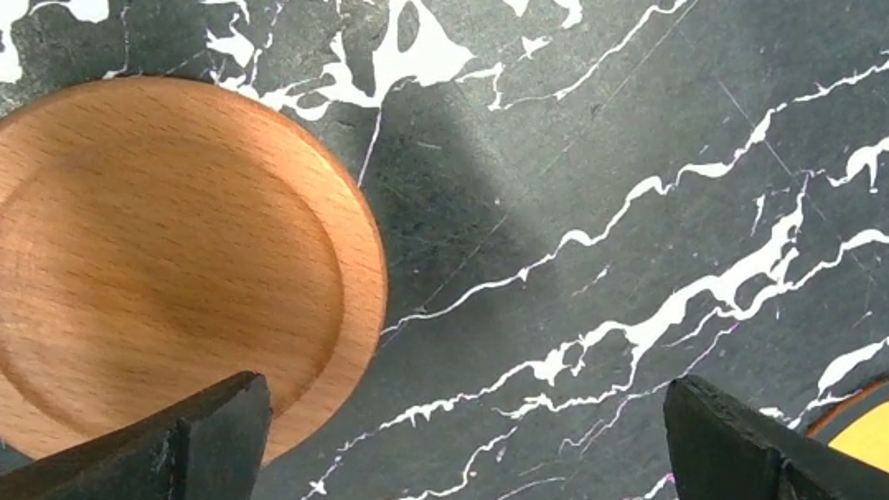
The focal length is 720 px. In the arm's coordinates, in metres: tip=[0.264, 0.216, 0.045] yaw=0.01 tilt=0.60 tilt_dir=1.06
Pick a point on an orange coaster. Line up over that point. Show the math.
Orange coaster: pixel (150, 259)
Spot straight below the gripper: (423, 331)
Offset right in the picture: about -0.058 m
Offset up in the picture: about 0.028 m
Picture right, in the arm's axes = (cos(yaw), sin(yaw)) = (cos(0.01), sin(0.01)) = (1.000, 0.010)
Picture up, in the arm's axes = (-sin(yaw), cos(yaw)) = (-0.010, 1.000)
Move = offset right * picture right + offset up * picture up = -0.058 * (1.000, 0.010) + 0.028 * (-0.010, 1.000) = (-0.058, 0.027) m
Goal = tip + move = (0.264, 0.216) + (-0.058, 0.027) = (0.206, 0.243) m
Distance to move = sqrt((-0.058)^2 + 0.027^2) = 0.064 m
Lined up to begin with (within 0.02 m)? 0.064 >= 0.02, so no
